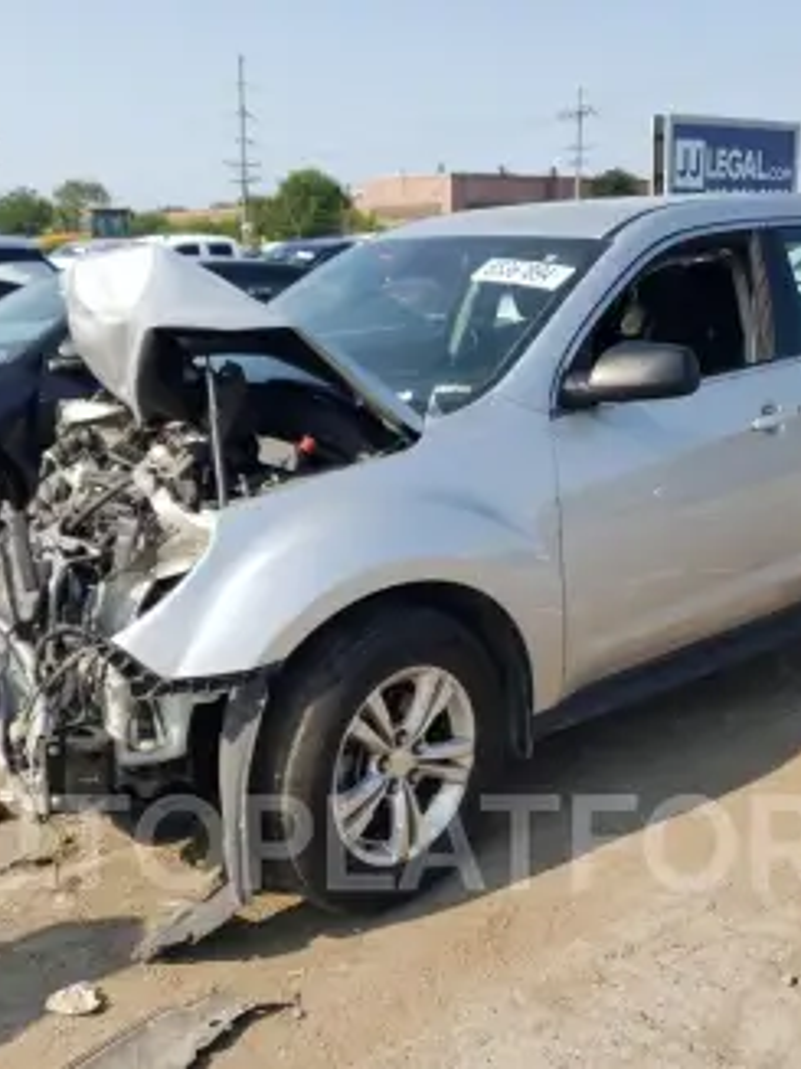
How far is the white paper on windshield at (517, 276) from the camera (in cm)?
400.4
